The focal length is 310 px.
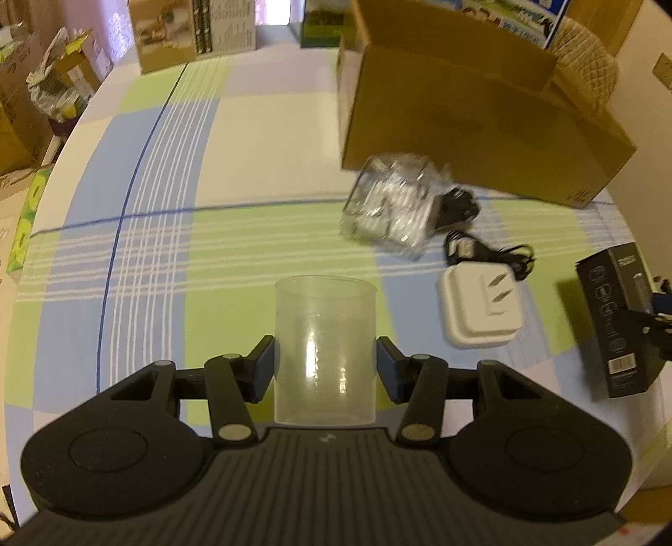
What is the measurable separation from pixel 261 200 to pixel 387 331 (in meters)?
0.149

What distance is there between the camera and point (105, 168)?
25.9 cm

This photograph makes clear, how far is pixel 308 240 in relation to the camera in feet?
0.807

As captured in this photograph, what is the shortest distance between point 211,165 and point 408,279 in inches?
8.12

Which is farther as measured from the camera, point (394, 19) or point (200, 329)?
point (394, 19)

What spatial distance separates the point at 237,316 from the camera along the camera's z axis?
211mm

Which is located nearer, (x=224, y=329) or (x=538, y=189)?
(x=224, y=329)

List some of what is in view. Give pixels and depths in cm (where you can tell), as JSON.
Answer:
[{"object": "white plug adapter", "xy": [481, 308], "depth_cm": 20.2}, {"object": "clear plastic case", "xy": [390, 207]}, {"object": "smaller carton", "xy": [195, 31], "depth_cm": 32.0}, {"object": "clear plastic cup", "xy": [324, 336]}]

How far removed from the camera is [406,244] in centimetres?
24.1

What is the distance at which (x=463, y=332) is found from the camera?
0.663 feet

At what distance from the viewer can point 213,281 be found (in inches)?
8.69

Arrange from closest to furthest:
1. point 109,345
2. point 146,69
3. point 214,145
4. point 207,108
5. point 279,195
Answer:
point 109,345 < point 279,195 < point 214,145 < point 207,108 < point 146,69

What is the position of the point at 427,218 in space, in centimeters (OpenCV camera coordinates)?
(8.1, -4.0, 24.4)

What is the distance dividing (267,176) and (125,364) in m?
0.198

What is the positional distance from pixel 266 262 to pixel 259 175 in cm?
9.0

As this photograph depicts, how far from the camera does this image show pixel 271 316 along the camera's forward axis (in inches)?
8.41

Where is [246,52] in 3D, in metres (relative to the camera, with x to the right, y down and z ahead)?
(-0.125, -0.329, 0.387)

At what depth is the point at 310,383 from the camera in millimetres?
126
